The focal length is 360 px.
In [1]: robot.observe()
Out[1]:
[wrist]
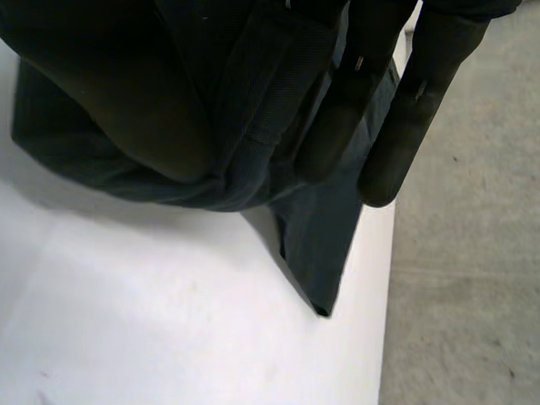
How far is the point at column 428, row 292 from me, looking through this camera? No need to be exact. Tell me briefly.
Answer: About 572 mm.
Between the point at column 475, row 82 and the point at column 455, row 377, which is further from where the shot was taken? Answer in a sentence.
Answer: I'd go with the point at column 475, row 82.
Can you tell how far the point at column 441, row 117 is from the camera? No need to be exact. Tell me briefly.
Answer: 699 mm, roughly.
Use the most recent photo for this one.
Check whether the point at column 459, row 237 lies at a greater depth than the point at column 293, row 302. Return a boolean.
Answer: True
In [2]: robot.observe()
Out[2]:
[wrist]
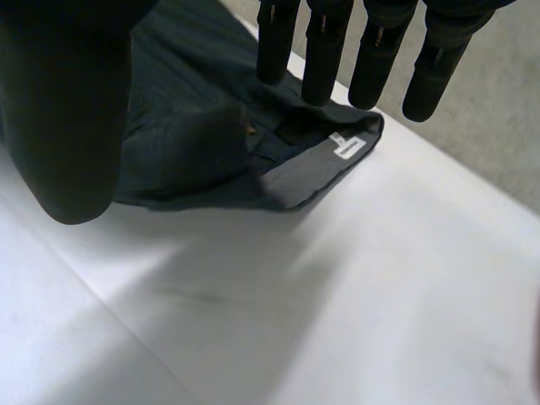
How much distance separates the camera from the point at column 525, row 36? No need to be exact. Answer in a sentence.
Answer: It's about 469 mm away.
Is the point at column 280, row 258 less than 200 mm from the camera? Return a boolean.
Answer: False
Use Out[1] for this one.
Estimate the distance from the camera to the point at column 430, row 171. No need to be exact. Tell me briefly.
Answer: 660 mm, roughly.
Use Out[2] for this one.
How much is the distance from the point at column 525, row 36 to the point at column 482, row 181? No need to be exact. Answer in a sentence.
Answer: It comes to 201 mm.
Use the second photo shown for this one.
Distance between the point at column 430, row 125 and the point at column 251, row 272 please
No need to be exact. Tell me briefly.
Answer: approx 434 mm
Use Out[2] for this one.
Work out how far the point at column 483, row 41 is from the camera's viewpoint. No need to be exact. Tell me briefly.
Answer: Estimated at 495 mm.
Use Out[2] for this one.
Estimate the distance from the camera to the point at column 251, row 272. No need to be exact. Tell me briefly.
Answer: Maybe 278 mm.
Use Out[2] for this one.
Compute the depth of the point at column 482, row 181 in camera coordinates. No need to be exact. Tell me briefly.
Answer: Somewhere near 539 mm.
